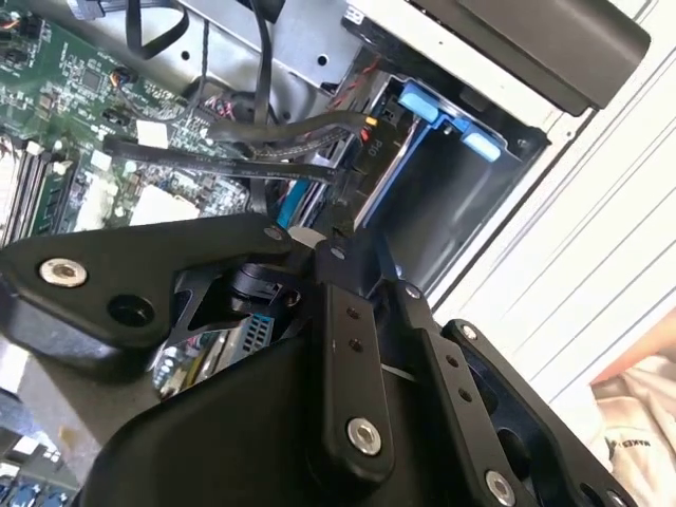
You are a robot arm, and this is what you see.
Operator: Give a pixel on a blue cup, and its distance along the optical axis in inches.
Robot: Not visible.
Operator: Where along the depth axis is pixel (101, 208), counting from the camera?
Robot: 13.1 in.
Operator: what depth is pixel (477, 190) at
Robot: 8.3 in.
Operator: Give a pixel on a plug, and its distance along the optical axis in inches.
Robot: (358, 174), 7.3 in
